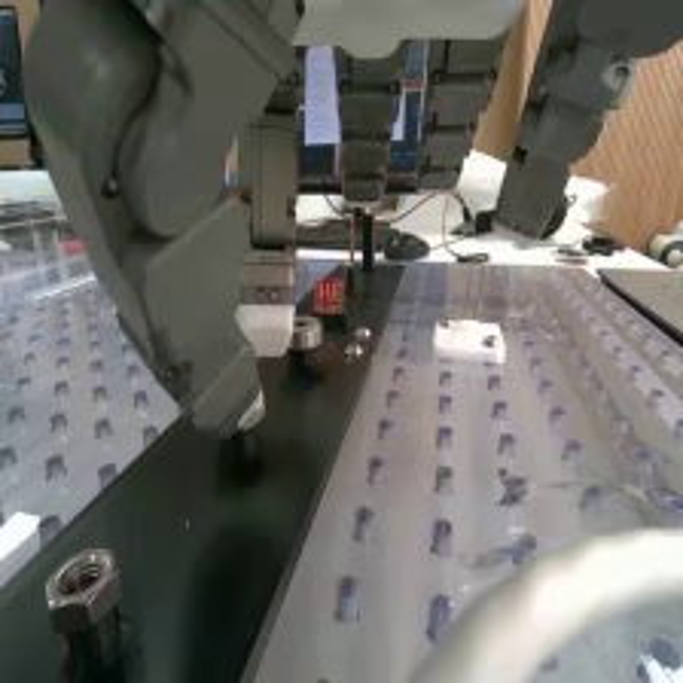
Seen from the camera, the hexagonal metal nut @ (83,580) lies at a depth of 9.1cm.
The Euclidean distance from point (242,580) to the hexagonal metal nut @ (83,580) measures 3.5cm.
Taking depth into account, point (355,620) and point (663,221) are 285.1cm apart.
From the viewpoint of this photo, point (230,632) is 9.5cm away.
